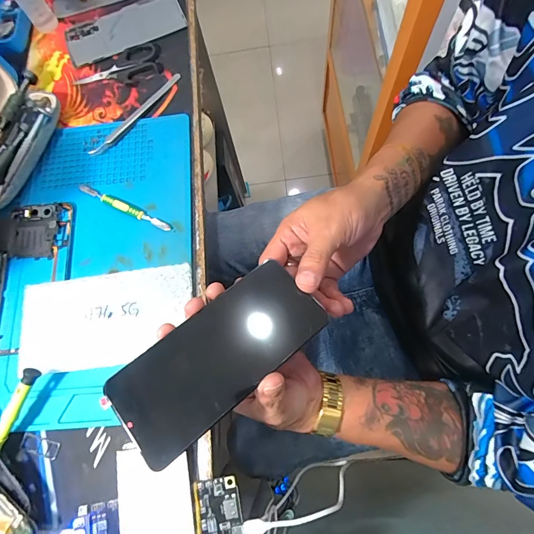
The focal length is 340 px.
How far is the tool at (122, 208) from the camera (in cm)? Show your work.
Edge pixels: (79, 186), (172, 229)
Actual size across the line of sight ≈ 11.5 cm
Size in pixels = √((172 - 79)² + (229 - 186)²) = 102 px
Depth = focal length · actual size / size in pixels = 340 · 11.5 / 102 = 38.3 cm
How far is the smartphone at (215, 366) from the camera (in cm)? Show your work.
Edge pixels: (127, 432), (297, 286)
Actual size across the line of sight ≈ 16.6 cm
Size in pixels = √((297 - 127)² + (432 - 286)²) = 224 px
Depth = focal length · actual size / size in pixels = 340 · 16.6 / 224 = 25.2 cm
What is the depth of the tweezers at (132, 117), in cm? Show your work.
Edge pixels: (93, 156), (181, 76)
Actual size across the line of sight ≈ 14.5 cm
Size in pixels = √((181 - 93)² + (156 - 76)²) = 119 px
Depth = focal length · actual size / size in pixels = 340 · 14.5 / 119 = 41.4 cm
